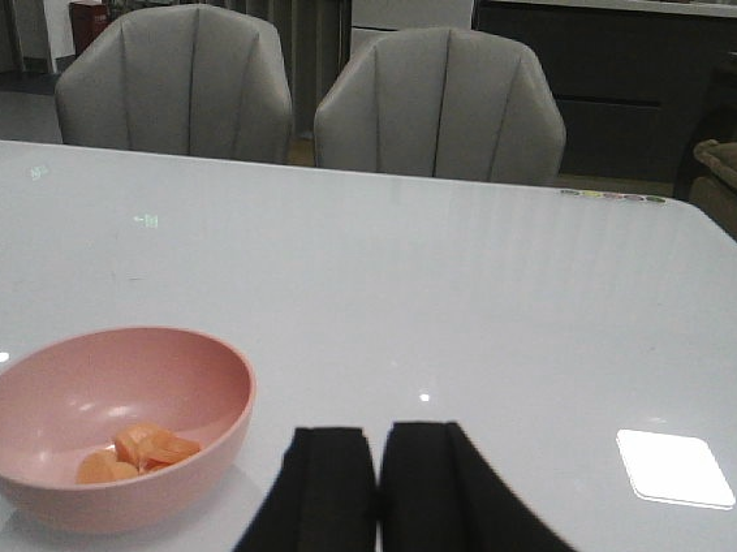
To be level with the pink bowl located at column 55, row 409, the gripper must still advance twenty centimetres.
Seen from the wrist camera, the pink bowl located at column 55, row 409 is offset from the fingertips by seventeen centimetres left.
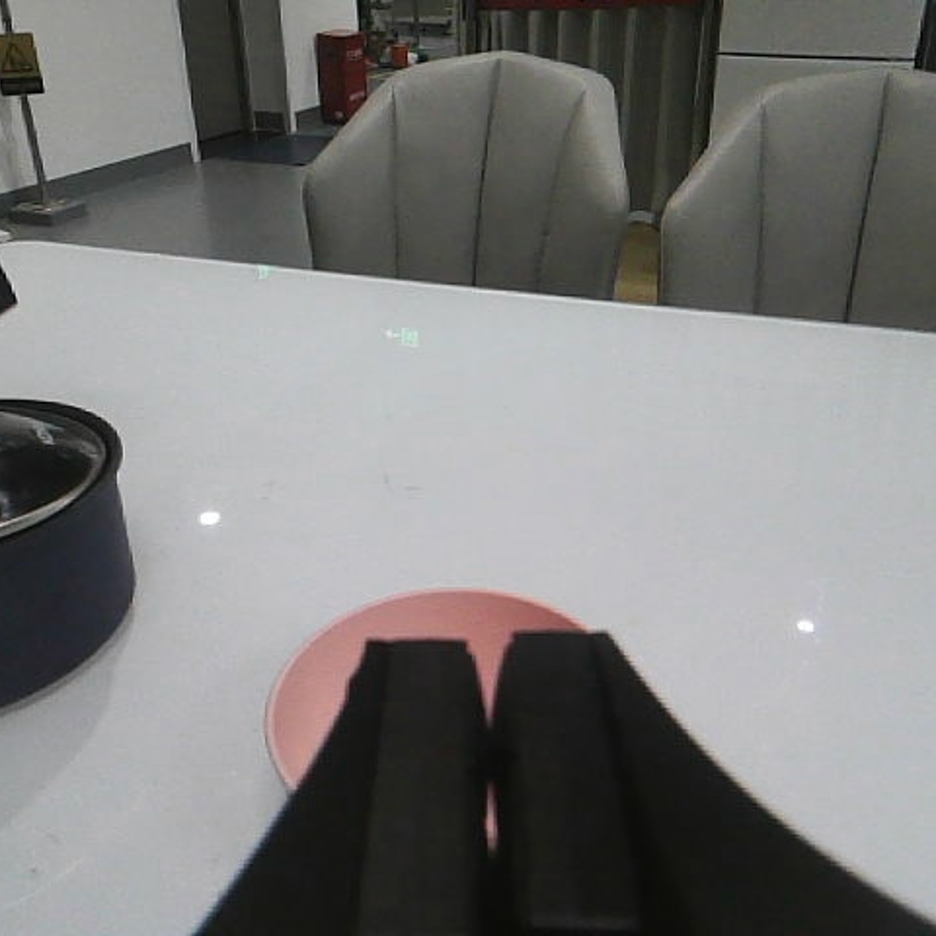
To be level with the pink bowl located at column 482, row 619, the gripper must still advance twenty-six centimetres.
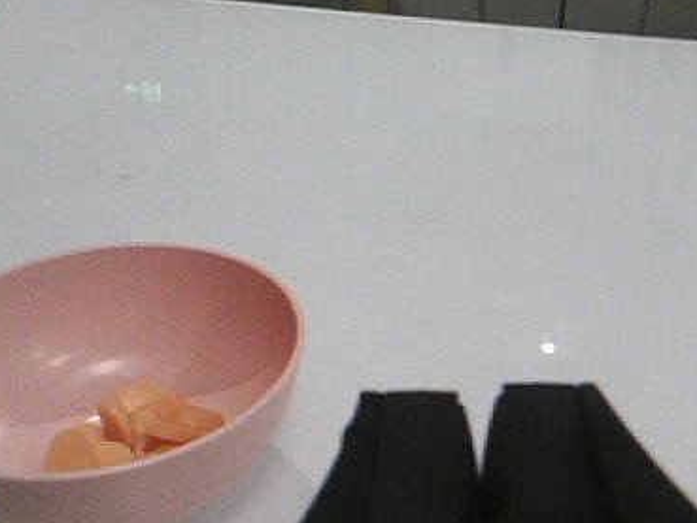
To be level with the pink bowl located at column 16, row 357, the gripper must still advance twenty-one centimetres.
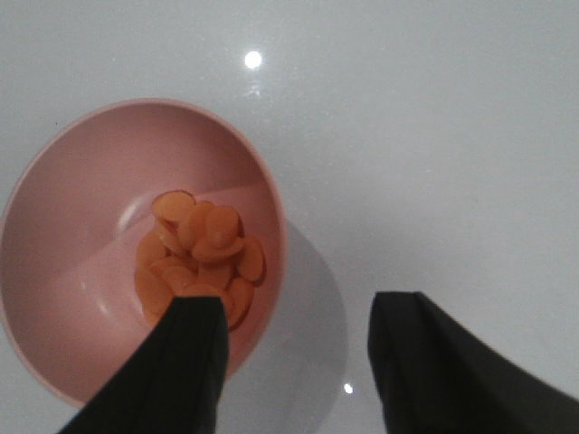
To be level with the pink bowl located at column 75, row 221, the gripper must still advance eleven centimetres.
